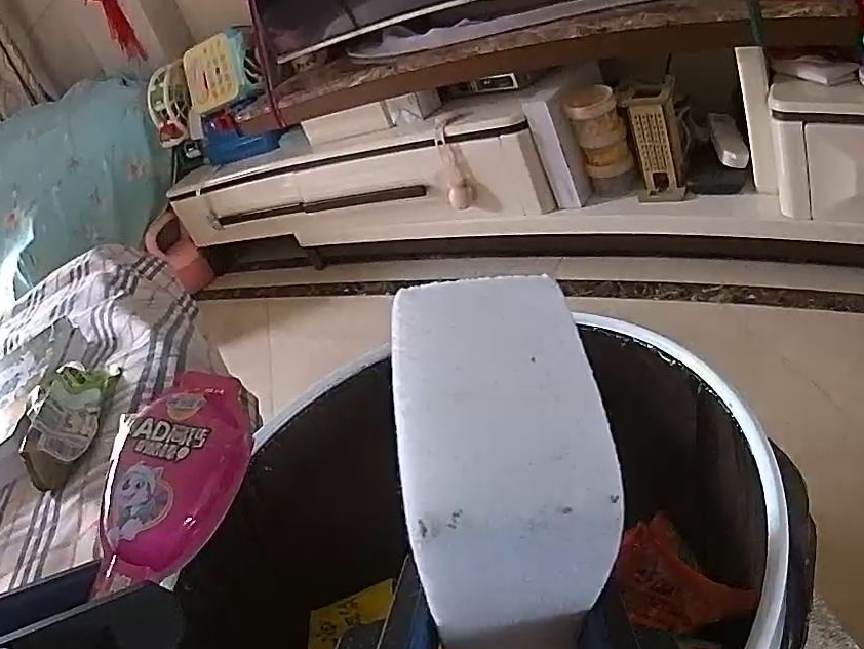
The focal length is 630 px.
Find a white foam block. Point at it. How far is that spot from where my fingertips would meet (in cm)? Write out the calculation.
Where the fingertips would meet: pixel (504, 584), depth ≈ 12.9 cm
White foam block: pixel (499, 467), depth ≈ 8.9 cm
Forward = object depth - fingertip depth = 8.9 - 12.9 = -4.0 cm
Right of the fingertips ≈ -0.1 cm
Down from the fingertips ≈ -2.8 cm
Total distance = sqrt(forward^2 + right^2 + down^2) = sqrt((-4.0)^2 + (-0.1)^2 + (-2.8)^2) = 4.9 cm
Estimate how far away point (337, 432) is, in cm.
23.6
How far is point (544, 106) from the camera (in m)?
0.93
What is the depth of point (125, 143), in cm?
141.2
